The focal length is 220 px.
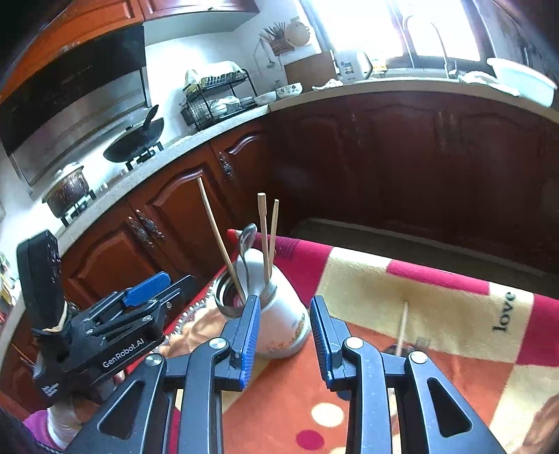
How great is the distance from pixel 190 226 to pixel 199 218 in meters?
0.051

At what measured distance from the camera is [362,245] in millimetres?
1073

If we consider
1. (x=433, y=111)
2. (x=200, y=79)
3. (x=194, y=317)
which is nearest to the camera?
(x=194, y=317)

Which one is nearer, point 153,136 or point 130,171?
point 130,171

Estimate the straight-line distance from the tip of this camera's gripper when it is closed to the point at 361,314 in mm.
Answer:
200

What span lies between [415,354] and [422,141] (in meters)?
0.854

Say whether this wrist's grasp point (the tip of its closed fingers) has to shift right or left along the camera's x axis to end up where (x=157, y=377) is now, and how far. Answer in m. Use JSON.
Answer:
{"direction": "left", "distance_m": 0.046}

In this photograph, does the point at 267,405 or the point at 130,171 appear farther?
the point at 130,171

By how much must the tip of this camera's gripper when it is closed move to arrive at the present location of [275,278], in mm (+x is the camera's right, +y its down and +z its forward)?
(-7, -2, 115)

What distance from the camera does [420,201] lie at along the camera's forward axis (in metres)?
0.790

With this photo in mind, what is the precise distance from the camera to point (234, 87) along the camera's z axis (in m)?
1.261

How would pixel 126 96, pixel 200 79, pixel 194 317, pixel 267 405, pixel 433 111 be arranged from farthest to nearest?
pixel 200 79 → pixel 126 96 → pixel 433 111 → pixel 194 317 → pixel 267 405

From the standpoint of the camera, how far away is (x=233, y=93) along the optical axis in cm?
128.3

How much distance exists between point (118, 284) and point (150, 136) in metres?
0.618

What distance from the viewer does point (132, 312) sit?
0.122 metres

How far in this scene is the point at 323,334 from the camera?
0.289 ft

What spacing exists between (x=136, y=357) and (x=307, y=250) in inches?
11.98

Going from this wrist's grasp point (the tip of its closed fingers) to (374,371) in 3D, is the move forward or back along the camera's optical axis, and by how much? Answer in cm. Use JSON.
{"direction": "back", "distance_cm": 6.7}

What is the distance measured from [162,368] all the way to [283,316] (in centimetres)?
19.1

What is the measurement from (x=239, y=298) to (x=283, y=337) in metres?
0.077

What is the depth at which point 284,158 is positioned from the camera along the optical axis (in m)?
1.115

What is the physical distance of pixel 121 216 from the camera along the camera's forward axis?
0.583 metres

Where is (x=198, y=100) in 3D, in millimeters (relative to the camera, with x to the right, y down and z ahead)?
(-523, -939, 1061)

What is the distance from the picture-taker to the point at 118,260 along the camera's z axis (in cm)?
60.2

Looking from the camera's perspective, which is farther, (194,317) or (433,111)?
(433,111)

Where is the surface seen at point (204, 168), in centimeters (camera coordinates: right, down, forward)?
(-30.9, -32.1, 78.5)

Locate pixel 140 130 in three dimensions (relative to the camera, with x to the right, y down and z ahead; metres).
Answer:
(-0.564, -0.472, 0.635)
